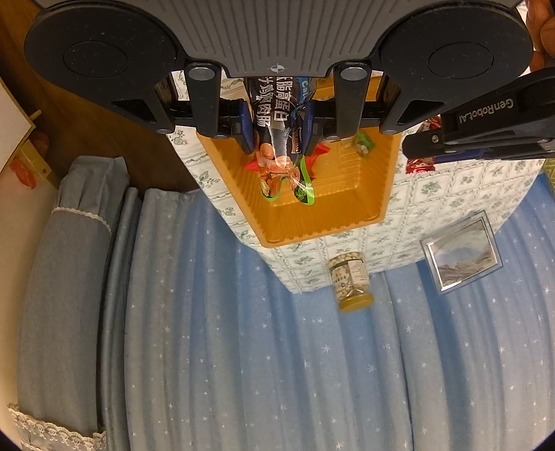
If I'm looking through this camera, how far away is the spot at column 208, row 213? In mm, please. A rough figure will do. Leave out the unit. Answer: 1173
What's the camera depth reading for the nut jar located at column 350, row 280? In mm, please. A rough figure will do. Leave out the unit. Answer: 624
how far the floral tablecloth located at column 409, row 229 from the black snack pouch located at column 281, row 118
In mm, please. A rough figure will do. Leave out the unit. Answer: 592
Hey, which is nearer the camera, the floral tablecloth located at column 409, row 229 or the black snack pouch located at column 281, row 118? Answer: black snack pouch
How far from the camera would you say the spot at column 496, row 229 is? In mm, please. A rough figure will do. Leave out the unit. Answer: 692
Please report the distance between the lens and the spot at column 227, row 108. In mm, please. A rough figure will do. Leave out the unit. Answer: 95
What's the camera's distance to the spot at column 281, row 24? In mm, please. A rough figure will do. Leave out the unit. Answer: 42
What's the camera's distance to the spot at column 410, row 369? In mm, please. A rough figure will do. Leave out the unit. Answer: 650
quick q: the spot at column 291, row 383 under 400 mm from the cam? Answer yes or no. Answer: No.
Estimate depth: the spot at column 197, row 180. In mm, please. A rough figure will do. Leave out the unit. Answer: 382
